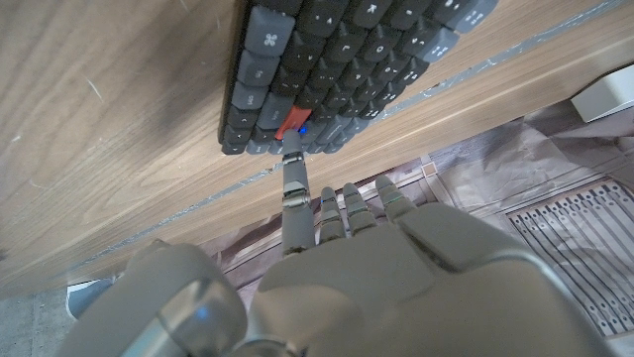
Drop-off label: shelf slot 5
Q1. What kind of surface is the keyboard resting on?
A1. It is resting on a brown surface with a wood grain look.

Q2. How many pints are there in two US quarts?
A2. There are four pints in two US quarts.

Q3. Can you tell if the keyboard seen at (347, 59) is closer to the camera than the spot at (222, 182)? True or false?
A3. true

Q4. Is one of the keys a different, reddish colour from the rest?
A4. Yes, one is.

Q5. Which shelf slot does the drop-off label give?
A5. The label gives shelf slot 5.

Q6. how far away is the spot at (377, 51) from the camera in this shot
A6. approximately 11.5 centimetres

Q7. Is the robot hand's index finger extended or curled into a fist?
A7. Extended

